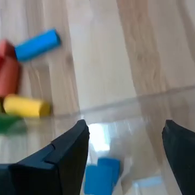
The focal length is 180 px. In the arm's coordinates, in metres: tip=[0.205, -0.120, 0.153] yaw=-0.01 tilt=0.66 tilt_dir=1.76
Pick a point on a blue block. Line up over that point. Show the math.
Blue block: at (100, 174)
Going straight down, the gripper lands at: (133, 142)
Gap right in the picture ~ -0.036 m
Gap up in the picture ~ -0.037 m
Picture right, in the arm's axes = (cos(yaw), sin(yaw)) = (cos(-0.01), sin(-0.01)) = (1.000, -0.010)
Picture up, in the arm's axes = (-sin(yaw), cos(yaw)) = (0.010, 1.000)
Move = gap right * picture right + gap up * picture up = -0.036 * (1.000, -0.010) + (-0.037) * (0.010, 1.000) = (-0.036, -0.037) m
Target = tip + move = (0.205, -0.120) + (-0.036, -0.037) = (0.169, -0.157) m
Length of the move = sqrt((-0.036)**2 + (-0.037)**2) = 0.052 m
Lined up to begin with (within 0.02 m)? 0.052 >= 0.02, so no
